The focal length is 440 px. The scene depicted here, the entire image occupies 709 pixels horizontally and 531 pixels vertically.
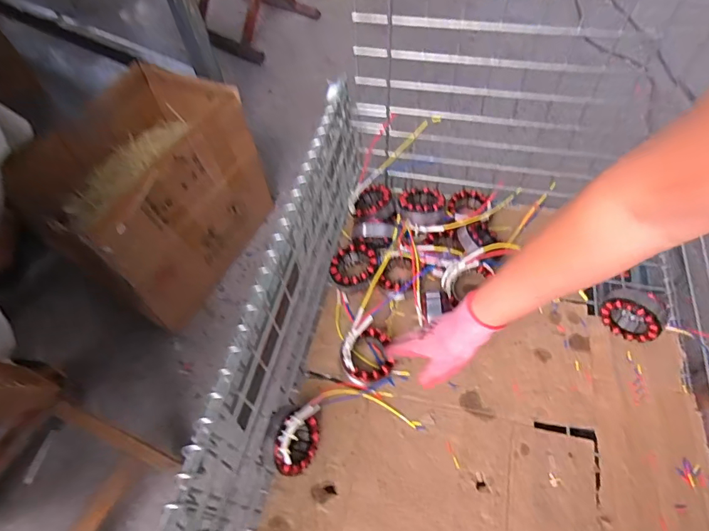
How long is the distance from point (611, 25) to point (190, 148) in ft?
2.169

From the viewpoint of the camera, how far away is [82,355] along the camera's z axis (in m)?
0.943

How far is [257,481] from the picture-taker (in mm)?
618

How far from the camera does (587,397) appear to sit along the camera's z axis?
2.198 feet

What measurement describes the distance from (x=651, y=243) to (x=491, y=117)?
17.64 inches

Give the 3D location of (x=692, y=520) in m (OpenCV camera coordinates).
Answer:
(0.432, 0.326, 0.569)

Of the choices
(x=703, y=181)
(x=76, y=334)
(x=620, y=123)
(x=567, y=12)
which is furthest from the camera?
(x=76, y=334)

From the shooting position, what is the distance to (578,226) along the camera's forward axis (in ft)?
1.115

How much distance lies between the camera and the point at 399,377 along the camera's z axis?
0.695 meters

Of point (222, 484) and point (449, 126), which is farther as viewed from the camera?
point (449, 126)

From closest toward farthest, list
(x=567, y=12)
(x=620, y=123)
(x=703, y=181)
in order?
1. (x=703, y=181)
2. (x=567, y=12)
3. (x=620, y=123)

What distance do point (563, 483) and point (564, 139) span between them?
0.517 m

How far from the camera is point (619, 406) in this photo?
2.170ft

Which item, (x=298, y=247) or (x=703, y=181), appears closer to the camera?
(x=703, y=181)

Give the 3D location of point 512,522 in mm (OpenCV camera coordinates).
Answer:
(207, 337, 583)

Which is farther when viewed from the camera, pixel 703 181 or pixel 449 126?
pixel 449 126

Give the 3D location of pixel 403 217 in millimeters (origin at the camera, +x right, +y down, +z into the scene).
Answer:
(85, -83, 769)

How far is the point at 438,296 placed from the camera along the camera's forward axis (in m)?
0.680

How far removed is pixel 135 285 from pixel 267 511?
425mm

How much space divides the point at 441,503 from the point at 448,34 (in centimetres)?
64.3

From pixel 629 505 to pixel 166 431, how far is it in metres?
0.708

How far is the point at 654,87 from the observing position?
24.07 inches

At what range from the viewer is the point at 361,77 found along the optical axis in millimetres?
704
